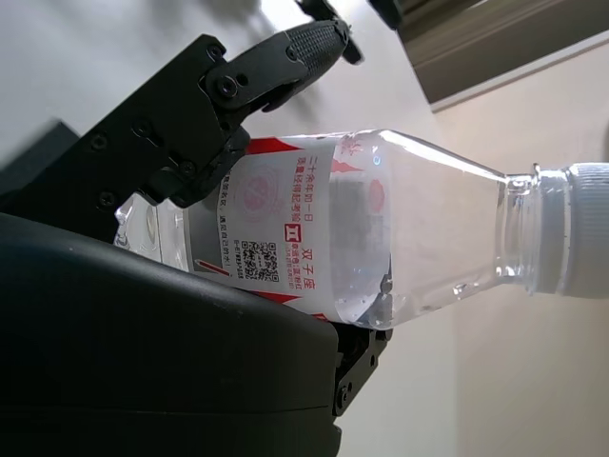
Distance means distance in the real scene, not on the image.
Input: Calculate the distance from the spot at pixel (368, 65) to the spot at pixel (68, 209).
Output: 60.4 cm
Input: Could you figure out which of the spot at pixel (67, 207) and the spot at pixel (368, 65) is farther away?
Output: The spot at pixel (368, 65)
Input: For this image, determine the depth of the spot at pixel (68, 209).
Output: 6.6 cm
